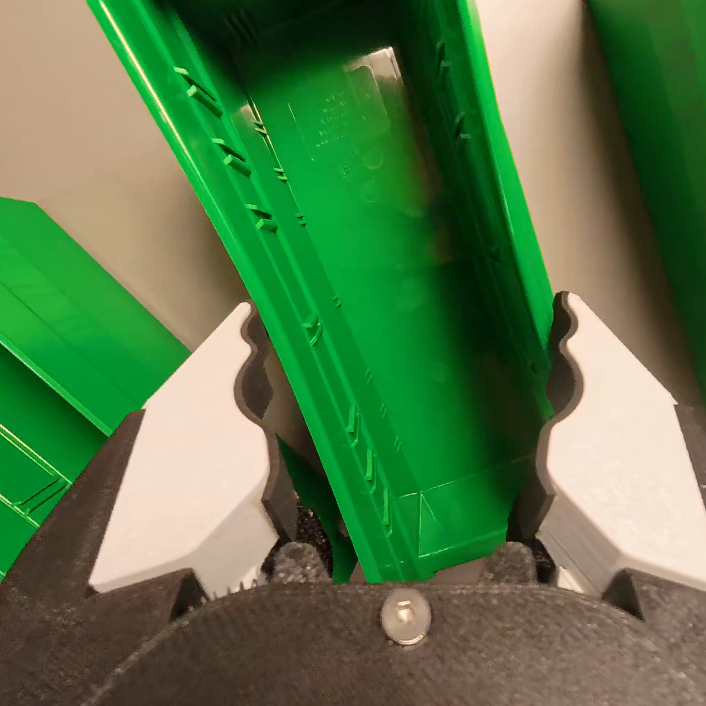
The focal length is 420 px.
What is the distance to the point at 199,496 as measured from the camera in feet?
0.242

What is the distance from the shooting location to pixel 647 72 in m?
0.169

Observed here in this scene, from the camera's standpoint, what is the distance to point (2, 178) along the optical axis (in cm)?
27.0

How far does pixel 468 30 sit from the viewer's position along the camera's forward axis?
4.14 inches

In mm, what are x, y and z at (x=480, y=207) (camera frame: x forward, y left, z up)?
(147, -48, 54)

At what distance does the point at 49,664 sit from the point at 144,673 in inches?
0.57

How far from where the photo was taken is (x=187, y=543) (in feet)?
0.220

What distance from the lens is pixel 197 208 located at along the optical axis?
25.9 cm

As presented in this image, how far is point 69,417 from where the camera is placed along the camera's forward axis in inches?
11.42

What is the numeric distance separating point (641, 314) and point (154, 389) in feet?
0.931

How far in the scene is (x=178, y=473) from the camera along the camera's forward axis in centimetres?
7.8

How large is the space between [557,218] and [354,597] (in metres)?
0.241

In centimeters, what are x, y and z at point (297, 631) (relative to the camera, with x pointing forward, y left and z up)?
(5.2, 0.6, -3.3)

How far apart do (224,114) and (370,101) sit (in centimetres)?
6.7

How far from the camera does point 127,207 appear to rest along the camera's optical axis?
10.43 inches

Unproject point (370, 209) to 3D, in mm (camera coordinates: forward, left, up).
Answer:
(197, -10, 69)
